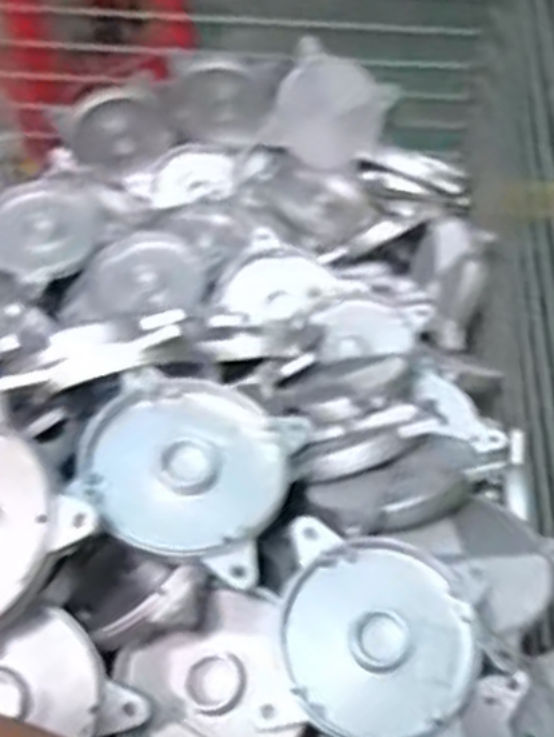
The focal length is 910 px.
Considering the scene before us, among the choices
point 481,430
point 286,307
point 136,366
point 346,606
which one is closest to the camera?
point 346,606

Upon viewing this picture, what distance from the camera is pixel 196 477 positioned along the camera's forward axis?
2.114ft

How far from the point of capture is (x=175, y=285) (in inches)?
43.19

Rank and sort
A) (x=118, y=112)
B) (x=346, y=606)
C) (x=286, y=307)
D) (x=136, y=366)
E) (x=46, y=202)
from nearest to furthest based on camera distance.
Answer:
1. (x=346, y=606)
2. (x=136, y=366)
3. (x=286, y=307)
4. (x=46, y=202)
5. (x=118, y=112)

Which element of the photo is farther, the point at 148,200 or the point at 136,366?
the point at 148,200

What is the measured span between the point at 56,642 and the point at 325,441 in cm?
25.3

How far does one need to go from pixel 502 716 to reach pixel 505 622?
0.066 metres

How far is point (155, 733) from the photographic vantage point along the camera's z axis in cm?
62.4

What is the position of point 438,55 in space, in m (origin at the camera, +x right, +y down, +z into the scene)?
(0.212, -0.403, 1.203)

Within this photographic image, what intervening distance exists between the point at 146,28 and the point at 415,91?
362 millimetres

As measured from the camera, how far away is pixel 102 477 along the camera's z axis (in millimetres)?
645

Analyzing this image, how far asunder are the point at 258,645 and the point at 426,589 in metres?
0.125

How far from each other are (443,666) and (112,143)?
93.4 centimetres

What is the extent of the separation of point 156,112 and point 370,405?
0.663 meters

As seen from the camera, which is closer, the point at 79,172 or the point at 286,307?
the point at 286,307

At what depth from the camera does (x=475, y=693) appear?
2.018 ft

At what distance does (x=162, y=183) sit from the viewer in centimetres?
134.3

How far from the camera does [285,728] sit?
580 millimetres

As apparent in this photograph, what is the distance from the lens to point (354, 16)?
46.53 inches

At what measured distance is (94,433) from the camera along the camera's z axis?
66.4 cm

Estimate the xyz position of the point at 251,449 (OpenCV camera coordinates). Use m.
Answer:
(-0.017, 0.060, 0.674)

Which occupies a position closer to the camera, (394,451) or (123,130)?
(394,451)

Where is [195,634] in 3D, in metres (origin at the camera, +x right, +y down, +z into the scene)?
(-0.057, 0.191, 0.652)
